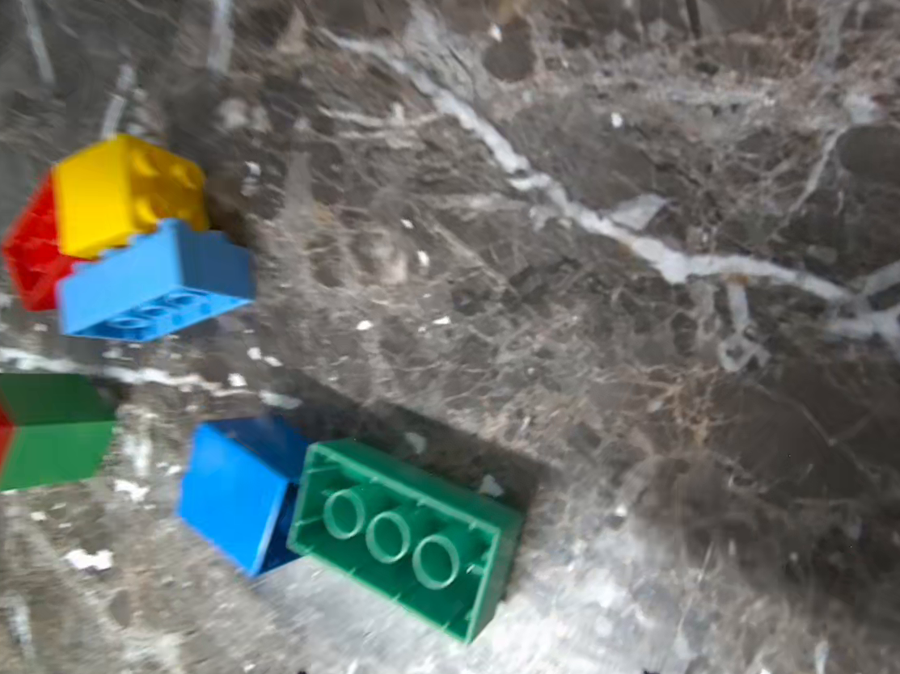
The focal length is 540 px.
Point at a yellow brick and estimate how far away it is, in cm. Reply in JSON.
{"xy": [124, 186], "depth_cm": 18.6}
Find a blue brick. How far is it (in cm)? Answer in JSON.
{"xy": [178, 276], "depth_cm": 17.6}
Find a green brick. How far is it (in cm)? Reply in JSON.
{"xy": [59, 411], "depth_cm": 22.2}
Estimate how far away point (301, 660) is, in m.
0.20
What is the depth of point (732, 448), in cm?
13.8
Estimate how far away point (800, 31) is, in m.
0.13
